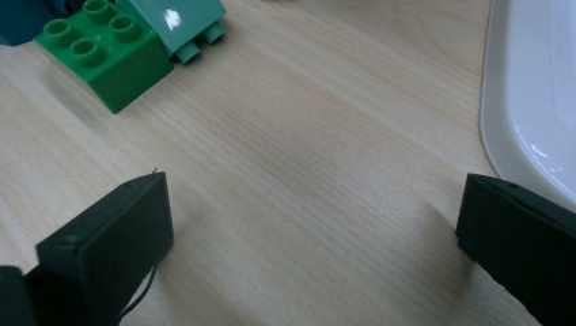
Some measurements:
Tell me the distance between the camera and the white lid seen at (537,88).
108 mm.
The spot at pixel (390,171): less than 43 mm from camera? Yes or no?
No.
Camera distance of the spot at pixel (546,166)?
94 mm.
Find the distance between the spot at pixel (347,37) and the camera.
139 mm.
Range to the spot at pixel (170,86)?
126 mm.
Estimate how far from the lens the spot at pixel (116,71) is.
107 mm.
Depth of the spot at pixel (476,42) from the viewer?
138 mm.
